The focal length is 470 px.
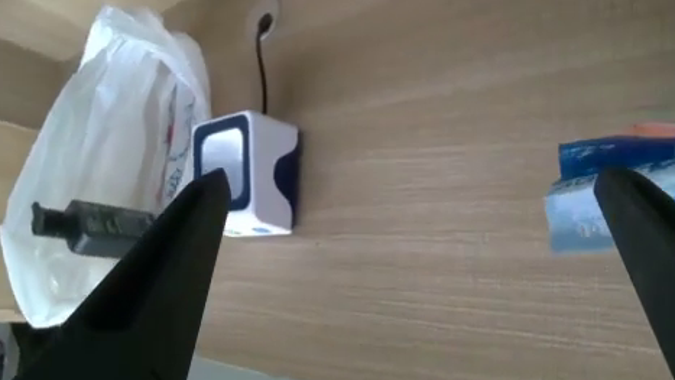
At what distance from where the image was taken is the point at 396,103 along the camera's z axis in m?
0.433

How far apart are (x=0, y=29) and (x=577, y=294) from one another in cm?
96.1

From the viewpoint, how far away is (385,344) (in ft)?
1.268

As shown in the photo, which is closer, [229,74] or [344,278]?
[344,278]

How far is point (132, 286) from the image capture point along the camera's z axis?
84 millimetres

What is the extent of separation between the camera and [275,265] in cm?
48.4

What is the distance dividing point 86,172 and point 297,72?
31.4cm

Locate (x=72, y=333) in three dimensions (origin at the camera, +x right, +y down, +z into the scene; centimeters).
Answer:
(-4.1, 2.2, 7.5)

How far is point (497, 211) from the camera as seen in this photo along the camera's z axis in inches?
13.76

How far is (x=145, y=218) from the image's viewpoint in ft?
2.048

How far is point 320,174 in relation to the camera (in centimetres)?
47.2

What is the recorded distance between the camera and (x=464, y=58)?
39.8cm

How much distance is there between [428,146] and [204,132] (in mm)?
231

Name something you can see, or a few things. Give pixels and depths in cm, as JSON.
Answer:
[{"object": "black bottle", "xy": [93, 223], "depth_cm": 55.9}, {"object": "white barcode scanner", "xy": [250, 172], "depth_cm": 44.1}, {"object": "white shopping bag", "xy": [106, 48], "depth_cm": 58.4}]

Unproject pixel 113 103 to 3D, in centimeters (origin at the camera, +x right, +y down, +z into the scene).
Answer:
(-28.8, -11.2, 63.7)

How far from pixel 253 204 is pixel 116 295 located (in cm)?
35.8

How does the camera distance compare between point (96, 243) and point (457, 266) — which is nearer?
point (457, 266)

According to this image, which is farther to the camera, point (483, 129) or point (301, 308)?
point (301, 308)
